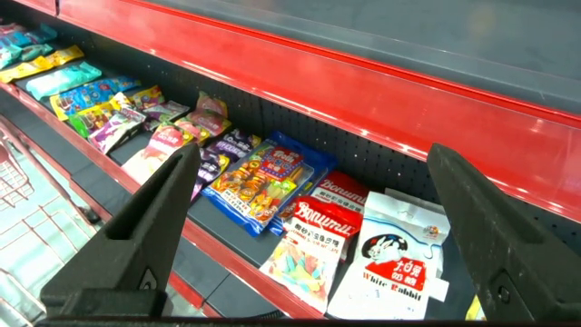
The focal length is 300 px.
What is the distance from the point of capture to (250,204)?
0.58 metres

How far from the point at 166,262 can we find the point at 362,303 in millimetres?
435

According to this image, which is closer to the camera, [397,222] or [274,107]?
[397,222]

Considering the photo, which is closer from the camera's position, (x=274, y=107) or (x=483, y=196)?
(x=483, y=196)

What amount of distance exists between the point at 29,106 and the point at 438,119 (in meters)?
1.26

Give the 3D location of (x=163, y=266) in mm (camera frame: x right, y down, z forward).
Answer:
(-39, 31, 90)

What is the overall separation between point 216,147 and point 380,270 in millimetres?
465

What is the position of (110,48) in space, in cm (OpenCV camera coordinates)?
(-64.0, -40.9, 105.0)

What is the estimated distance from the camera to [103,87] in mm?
939

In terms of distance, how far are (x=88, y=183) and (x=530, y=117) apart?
1.43 m

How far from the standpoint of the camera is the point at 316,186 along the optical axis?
64.0 centimetres

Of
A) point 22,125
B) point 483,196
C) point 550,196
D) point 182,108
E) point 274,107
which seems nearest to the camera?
point 483,196

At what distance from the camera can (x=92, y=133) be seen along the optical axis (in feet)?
2.60

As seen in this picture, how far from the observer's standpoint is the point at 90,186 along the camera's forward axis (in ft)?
3.95

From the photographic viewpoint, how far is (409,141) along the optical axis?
0.16m

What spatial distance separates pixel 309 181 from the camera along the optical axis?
631mm

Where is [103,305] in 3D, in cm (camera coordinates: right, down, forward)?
(-3.8, 2.9, 6.1)

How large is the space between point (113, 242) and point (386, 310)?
46.2 cm

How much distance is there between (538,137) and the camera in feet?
0.42

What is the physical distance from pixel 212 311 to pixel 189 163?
895mm

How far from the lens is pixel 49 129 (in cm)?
143.1

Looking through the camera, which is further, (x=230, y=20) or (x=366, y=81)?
(x=230, y=20)

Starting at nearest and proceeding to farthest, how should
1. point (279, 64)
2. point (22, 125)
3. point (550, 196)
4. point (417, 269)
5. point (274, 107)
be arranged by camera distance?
point (550, 196) → point (279, 64) → point (417, 269) → point (274, 107) → point (22, 125)
